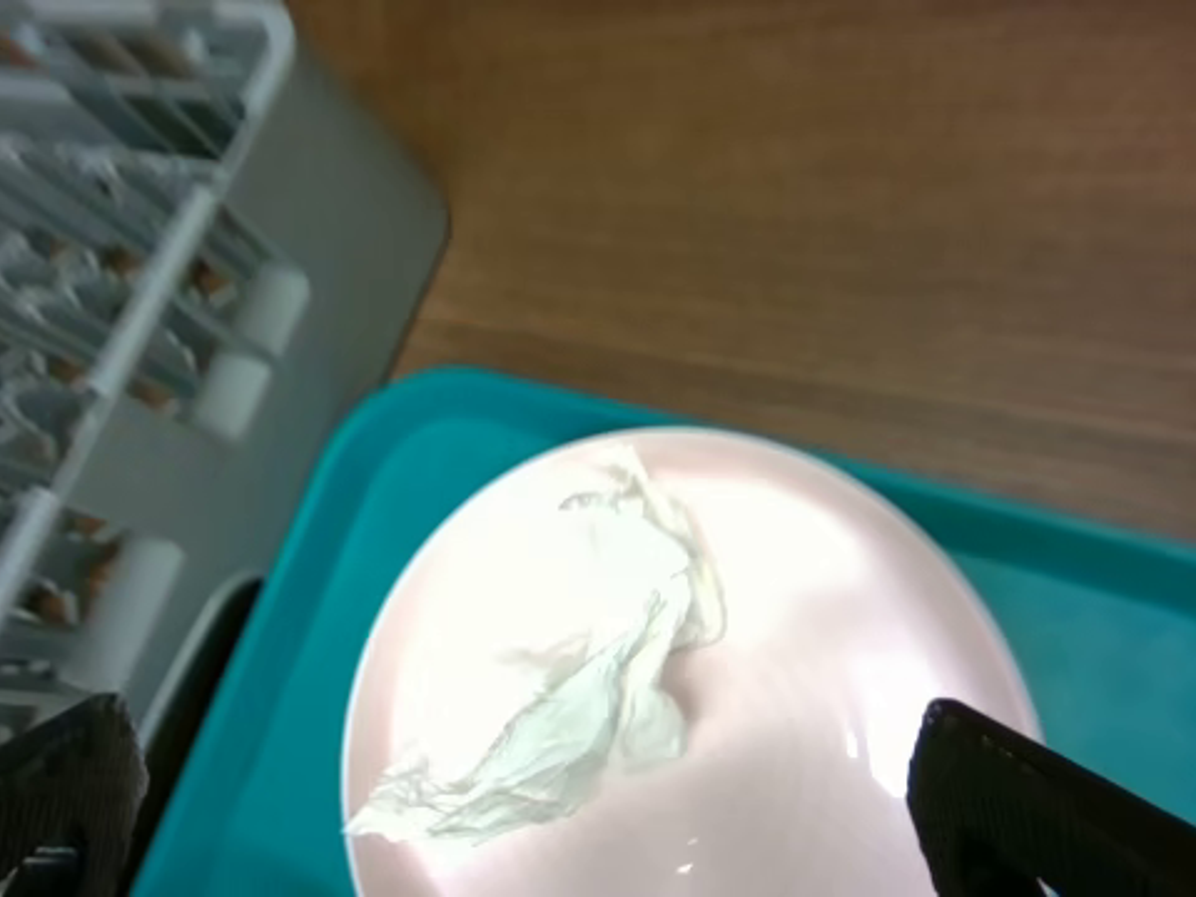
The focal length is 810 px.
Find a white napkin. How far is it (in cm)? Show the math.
Location: (596, 721)
Edge pixels: (480, 841), (689, 525)
Apparent size = √((689 − 480)² + (841 − 525)²) = 379 px
Real size ≈ 11.2 cm
Depth = focal length × real size / apparent size = 810 × 11.2 / 379 = 23.9 cm
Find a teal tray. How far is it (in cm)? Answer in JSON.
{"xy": [1167, 646], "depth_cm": 20.3}
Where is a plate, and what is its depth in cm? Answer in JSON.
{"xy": [863, 636], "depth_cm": 22.1}
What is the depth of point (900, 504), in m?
0.226
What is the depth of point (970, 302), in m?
0.251
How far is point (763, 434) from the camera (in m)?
0.259
